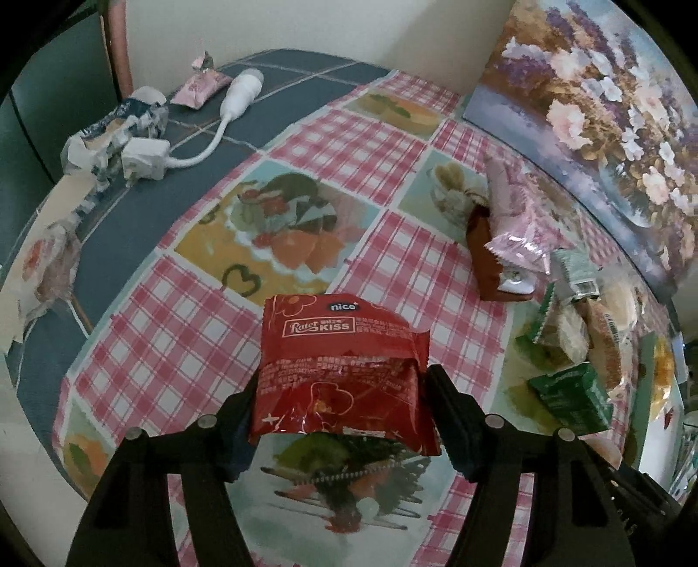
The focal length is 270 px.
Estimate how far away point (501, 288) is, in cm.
16.4
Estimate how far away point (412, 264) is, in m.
0.18
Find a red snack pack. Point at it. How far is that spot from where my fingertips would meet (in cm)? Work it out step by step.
Where the fingertips would meet: at (347, 369), depth: about 13.1 cm
Red snack pack: at (343, 365), depth: about 8.5 cm
Ahead = object depth - fingertip depth = 8.5 - 13.1 = -4.6 cm
Right of the fingertips: about -0.1 cm
Down from the fingertips: about -1.3 cm
Total distance = sqrt(ahead^2 + right^2 + down^2) = sqrt((-4.6)^2 + (-0.1)^2 + (-1.3)^2) = 4.8 cm
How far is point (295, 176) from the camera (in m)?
0.20
